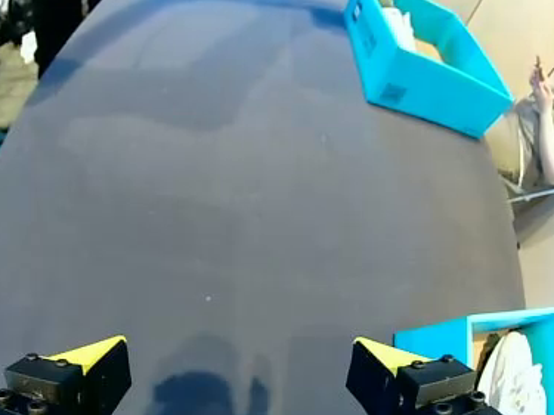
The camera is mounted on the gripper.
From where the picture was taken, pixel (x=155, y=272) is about 13.6 in away.
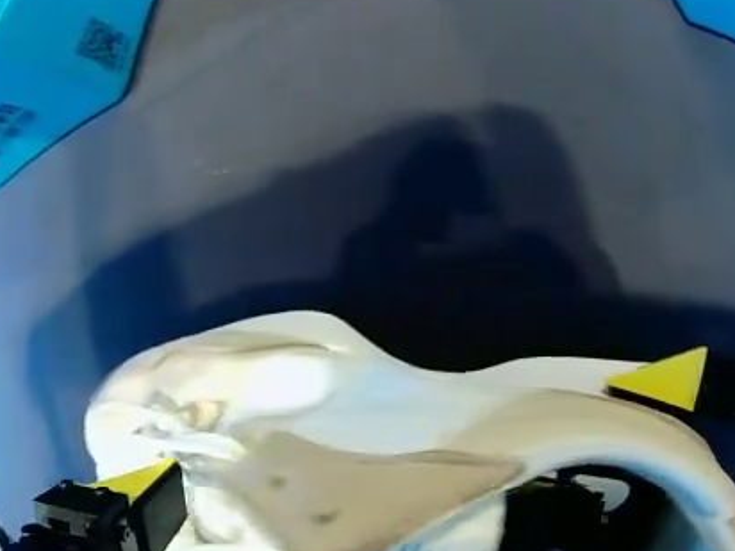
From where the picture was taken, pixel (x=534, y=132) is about 6.0 in away.
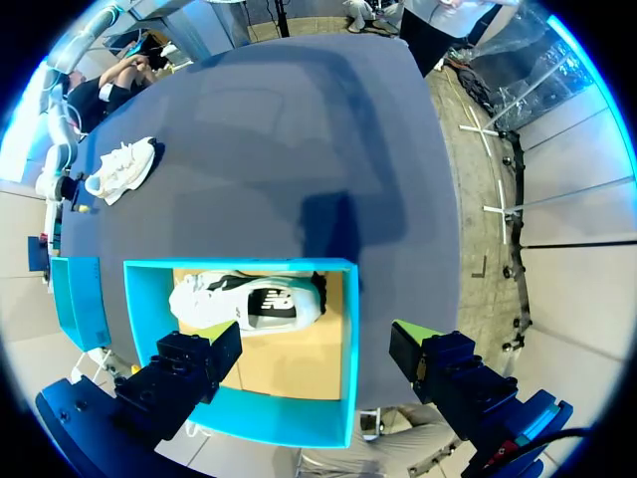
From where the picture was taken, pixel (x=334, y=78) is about 14.9 in away.
